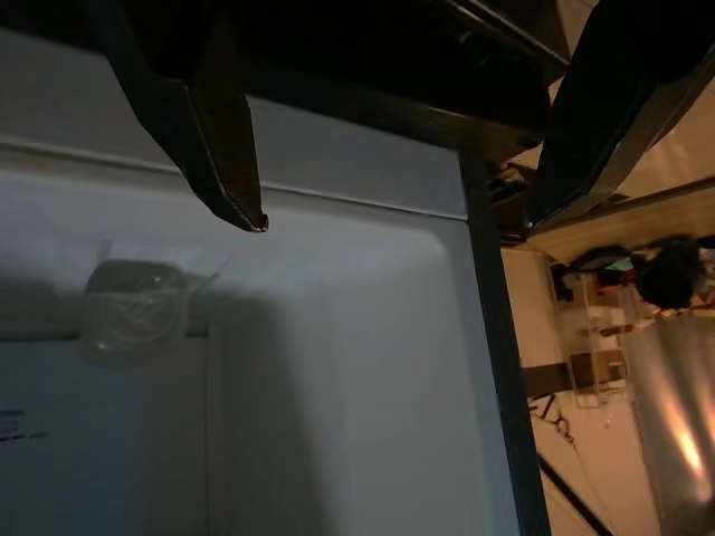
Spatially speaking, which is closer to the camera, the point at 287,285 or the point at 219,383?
the point at 287,285

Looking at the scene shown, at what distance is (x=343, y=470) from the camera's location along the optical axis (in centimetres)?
28.1

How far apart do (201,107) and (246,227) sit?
0.036 m

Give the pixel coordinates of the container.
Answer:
(135, 303)

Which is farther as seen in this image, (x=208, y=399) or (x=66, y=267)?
(x=208, y=399)

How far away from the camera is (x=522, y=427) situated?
0.739 feet

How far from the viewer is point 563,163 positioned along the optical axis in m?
0.090

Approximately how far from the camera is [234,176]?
0.289 ft

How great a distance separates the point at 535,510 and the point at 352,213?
0.554 feet

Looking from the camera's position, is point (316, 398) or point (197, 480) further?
point (197, 480)

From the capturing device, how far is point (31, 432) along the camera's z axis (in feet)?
1.097

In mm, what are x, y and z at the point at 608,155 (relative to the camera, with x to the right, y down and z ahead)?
(43, -21, 76)

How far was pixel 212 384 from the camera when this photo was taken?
0.416m

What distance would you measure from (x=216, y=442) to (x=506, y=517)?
0.285m

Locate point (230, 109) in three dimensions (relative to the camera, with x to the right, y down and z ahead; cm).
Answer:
(-2.3, -3.0, 8.1)

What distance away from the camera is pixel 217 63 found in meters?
0.072

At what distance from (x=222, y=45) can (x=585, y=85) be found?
6.4 centimetres

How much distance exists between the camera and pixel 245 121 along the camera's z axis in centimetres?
8.9
